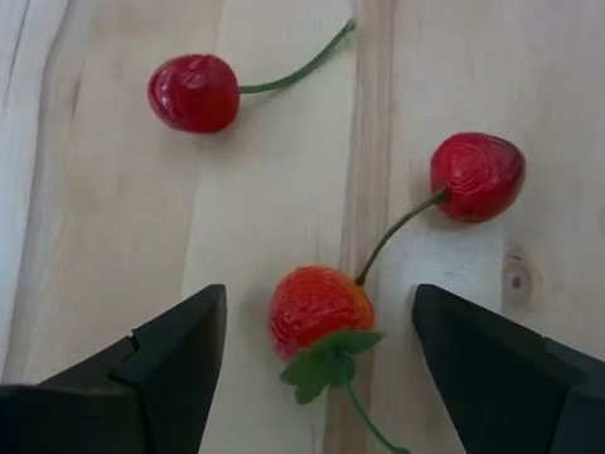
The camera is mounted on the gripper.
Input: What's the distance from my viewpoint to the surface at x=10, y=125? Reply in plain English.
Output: Looking through the camera, the surface at x=10, y=125 is about 12.8 cm away.
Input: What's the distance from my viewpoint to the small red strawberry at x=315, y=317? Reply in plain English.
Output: Looking through the camera, the small red strawberry at x=315, y=317 is about 9.6 cm away.
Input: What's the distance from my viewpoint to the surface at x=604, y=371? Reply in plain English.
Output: Looking through the camera, the surface at x=604, y=371 is about 6.4 cm away.
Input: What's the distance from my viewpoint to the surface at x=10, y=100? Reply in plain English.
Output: Looking through the camera, the surface at x=10, y=100 is about 12.9 cm away.
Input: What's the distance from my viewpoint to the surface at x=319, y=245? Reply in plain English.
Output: Looking through the camera, the surface at x=319, y=245 is about 11.6 cm away.
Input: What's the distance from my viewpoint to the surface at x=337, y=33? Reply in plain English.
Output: Looking through the camera, the surface at x=337, y=33 is about 12.6 cm away.
